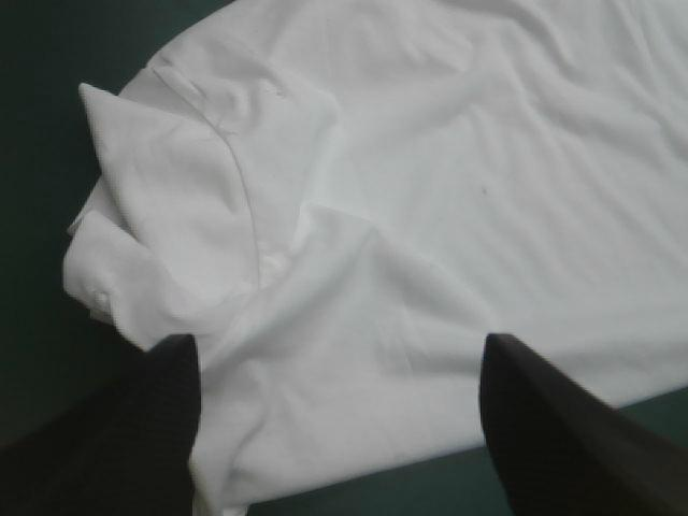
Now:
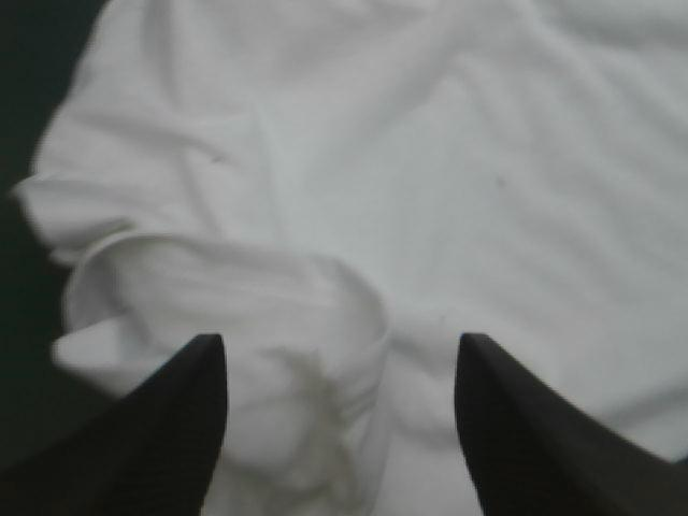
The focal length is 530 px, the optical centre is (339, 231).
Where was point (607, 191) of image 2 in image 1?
[552, 217]
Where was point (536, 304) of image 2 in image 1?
[493, 279]
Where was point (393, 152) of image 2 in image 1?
[417, 150]
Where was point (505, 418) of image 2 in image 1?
on the gripper
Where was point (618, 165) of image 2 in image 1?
[561, 203]
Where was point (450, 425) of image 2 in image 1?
[416, 350]
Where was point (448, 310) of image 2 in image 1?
[432, 266]
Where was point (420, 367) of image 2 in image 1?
[403, 301]
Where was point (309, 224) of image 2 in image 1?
[347, 178]
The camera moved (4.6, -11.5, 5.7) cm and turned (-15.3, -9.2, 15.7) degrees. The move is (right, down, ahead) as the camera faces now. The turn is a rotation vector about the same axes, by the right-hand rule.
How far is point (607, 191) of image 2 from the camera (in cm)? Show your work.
Match in image 1: (552, 217)
Lens distortion: small
Without the rotation = (552, 217) rotated by (15.3, 9.2, -15.7) degrees = (641, -16)
Disparity in y = -16 − 191 = -207 px
Pixels from centre = -16 − 231 = -247 px
Depth = (focal length × move down − pixels from centre × move ahead) ÷ disparity = (530 × (-11.5) − (-247) × 5.7) ÷ (-207) = (-6095 − (-1407.9)) ÷ (-207) = -4687.1 ÷ (-207) = 22.6 cm
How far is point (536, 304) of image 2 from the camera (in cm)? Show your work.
Match in image 1: (493, 279)
Lens distortion: small
Without the rotation = (493, 279) rotated by (15.3, 9.2, -15.7) degrees = (583, 76)
Disparity in y = 76 − 304 = -228 px
Pixels from centre = 76 − 231 = -155 px
Depth = (focal length × move down − pixels from centre × move ahead) ÷ disparity = (530 × (-11.5) − (-155) × 5.7) ÷ (-228) = (-6095 − (-883.5)) ÷ (-228) = -5211.5 ÷ (-228) = 22.9 cm
